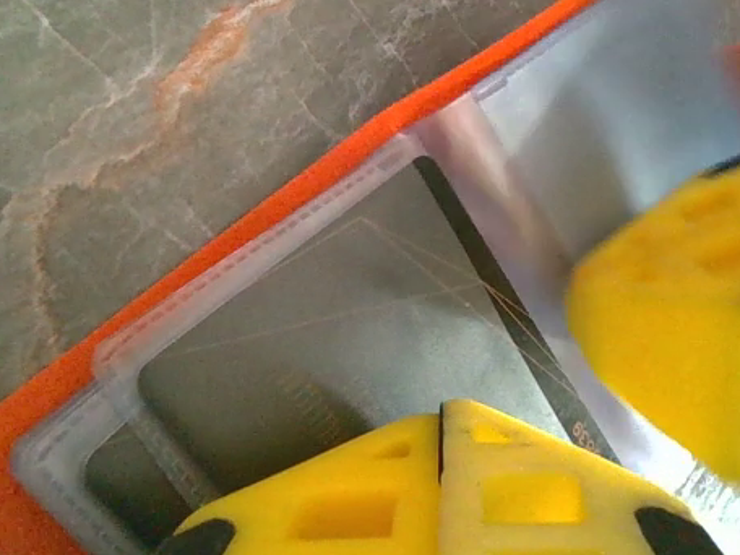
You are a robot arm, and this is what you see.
The black card at (505,305) — how much sideways and how much up or down to line up? Roughly is fine.
Right 1 cm, then up 1 cm

